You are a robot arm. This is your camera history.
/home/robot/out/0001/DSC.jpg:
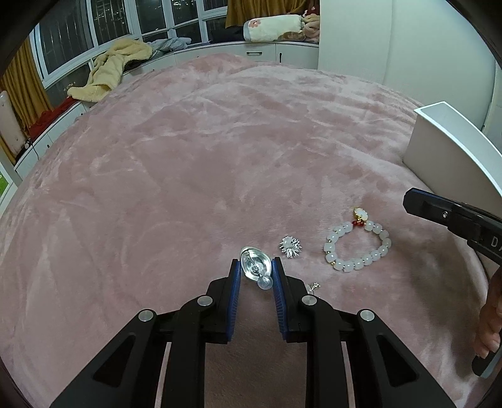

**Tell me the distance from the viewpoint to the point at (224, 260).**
Around 15.6 centimeters.

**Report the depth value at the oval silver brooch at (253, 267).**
It's about 11.6 centimeters away.

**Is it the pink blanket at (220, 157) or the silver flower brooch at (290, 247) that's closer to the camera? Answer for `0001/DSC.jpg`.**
The silver flower brooch sits closer.

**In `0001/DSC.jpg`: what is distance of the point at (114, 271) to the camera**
About 14.7 centimeters from the camera.

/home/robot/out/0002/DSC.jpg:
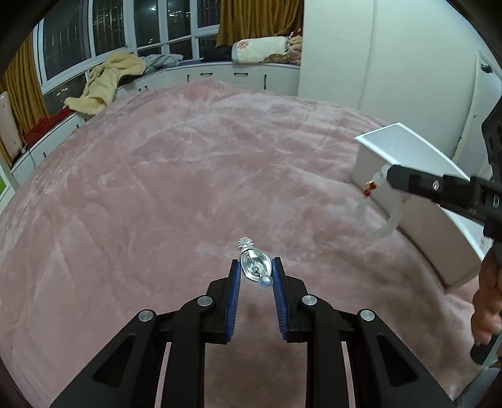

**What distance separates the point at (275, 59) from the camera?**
109.3 centimeters or so.

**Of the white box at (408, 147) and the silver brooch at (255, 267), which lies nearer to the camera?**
The silver brooch sits closer.

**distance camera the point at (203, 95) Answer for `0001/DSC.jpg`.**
Maybe 32.2 centimeters.

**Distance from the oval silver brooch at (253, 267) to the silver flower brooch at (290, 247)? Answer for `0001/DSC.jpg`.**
5.6 centimeters or so.

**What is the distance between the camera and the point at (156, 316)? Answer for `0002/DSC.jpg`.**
The camera is 6.6 centimeters from the point at (156, 316).

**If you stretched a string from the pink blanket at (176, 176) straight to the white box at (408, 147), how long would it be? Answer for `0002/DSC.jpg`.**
It comes to 47.1 centimeters.

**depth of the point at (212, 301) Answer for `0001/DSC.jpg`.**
7.8 centimeters from the camera.

